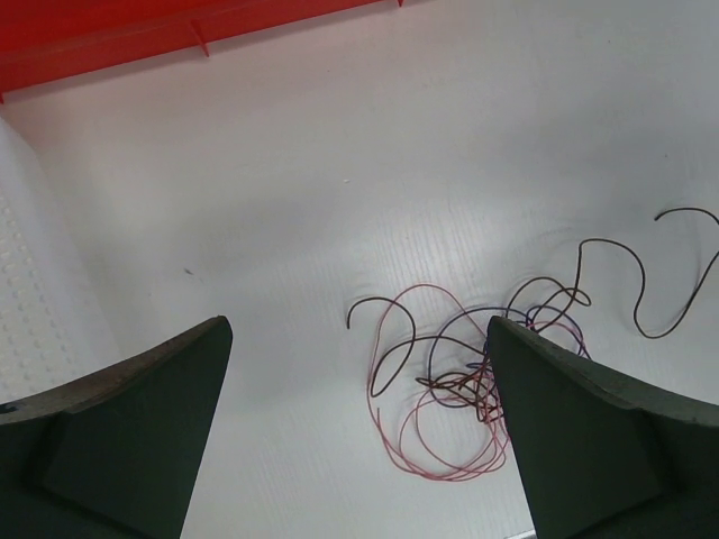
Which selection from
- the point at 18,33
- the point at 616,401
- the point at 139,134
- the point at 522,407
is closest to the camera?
the point at 616,401

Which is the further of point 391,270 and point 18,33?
point 391,270

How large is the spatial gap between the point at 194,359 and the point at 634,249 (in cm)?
35.3

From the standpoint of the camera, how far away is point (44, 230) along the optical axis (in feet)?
0.975

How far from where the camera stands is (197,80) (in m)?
0.318

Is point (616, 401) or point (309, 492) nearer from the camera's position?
point (616, 401)

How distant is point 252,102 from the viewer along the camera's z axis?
321 mm

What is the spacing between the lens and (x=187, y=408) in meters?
0.113

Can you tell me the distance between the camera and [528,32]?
0.324 metres

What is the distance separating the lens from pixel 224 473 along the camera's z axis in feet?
1.093

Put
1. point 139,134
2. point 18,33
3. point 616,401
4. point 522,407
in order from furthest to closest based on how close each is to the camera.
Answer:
1. point 139,134
2. point 18,33
3. point 522,407
4. point 616,401

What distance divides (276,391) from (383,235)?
0.474ft

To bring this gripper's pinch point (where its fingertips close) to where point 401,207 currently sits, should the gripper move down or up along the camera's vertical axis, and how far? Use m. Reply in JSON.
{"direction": "up", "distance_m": 0.073}

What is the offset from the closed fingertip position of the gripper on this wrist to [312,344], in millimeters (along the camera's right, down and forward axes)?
(-23, 31, 183)

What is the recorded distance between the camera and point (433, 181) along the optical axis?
32.9cm

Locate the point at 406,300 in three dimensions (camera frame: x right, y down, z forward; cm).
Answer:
(4.7, 1.5, 33.4)

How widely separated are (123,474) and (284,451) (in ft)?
0.877

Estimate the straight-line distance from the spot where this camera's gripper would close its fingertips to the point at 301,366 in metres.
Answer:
0.192

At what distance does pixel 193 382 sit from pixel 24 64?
282mm

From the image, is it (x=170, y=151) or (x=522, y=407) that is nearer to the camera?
(x=522, y=407)

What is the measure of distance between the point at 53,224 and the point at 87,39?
0.419ft

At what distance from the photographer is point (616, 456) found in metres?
0.072

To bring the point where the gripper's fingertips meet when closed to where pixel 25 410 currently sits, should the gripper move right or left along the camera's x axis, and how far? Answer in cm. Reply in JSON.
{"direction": "left", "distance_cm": 5.3}

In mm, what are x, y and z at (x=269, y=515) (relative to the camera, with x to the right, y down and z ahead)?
(-58, 183, 336)

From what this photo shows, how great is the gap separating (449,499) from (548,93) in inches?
12.92

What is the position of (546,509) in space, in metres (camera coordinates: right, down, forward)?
(0.048, 0.054, 0.100)

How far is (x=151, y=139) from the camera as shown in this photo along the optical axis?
0.320 metres
